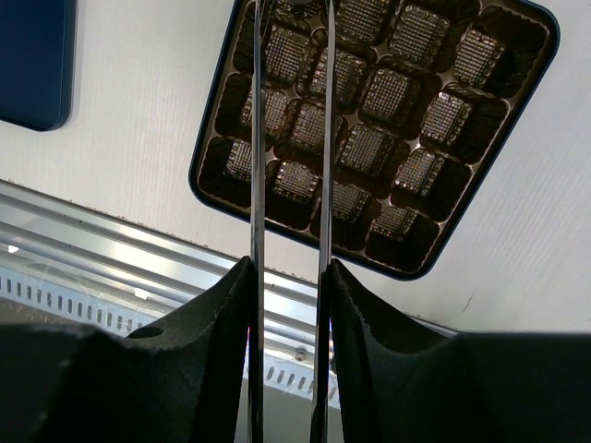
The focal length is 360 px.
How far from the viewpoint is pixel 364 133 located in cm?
27.5

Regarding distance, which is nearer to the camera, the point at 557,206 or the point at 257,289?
the point at 257,289

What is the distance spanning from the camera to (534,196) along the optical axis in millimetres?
281

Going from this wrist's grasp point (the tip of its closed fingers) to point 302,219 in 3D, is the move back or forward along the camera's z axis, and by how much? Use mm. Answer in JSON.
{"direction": "forward", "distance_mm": 123}

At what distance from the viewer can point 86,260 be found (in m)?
0.35

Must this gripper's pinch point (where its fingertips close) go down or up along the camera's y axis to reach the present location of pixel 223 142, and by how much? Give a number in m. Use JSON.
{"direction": "up", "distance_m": 0.074}

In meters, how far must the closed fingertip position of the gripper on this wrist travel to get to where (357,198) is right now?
0.15

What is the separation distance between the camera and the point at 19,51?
28.8 cm

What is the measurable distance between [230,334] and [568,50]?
0.29 meters

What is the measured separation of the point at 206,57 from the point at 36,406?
0.29 metres

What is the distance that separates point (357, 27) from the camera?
25.0 centimetres

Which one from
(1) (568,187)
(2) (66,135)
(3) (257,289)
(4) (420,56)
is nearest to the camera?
(3) (257,289)

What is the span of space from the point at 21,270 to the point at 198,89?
0.878 feet

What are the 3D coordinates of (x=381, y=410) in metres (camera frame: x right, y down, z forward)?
(0.014, 0.032, 0.061)

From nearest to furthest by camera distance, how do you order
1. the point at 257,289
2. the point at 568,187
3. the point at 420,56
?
the point at 257,289 < the point at 420,56 < the point at 568,187

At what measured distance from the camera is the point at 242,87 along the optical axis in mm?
253

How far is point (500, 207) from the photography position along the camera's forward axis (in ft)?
0.94

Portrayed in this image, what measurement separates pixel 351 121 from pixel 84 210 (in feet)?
0.85

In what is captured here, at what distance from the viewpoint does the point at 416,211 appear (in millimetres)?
253

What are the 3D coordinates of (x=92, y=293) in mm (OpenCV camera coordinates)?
(-208, 74, 365)

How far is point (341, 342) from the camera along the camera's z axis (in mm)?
98

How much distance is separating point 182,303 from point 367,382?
0.32 metres

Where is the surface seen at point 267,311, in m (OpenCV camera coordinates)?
(-0.028, 0.087, 0.347)

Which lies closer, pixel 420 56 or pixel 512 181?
pixel 420 56

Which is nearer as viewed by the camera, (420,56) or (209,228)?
(420,56)

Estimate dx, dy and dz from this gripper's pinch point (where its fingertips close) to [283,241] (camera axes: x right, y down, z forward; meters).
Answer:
(-0.009, 0.000, 0.171)

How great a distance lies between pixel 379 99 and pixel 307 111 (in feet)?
0.17
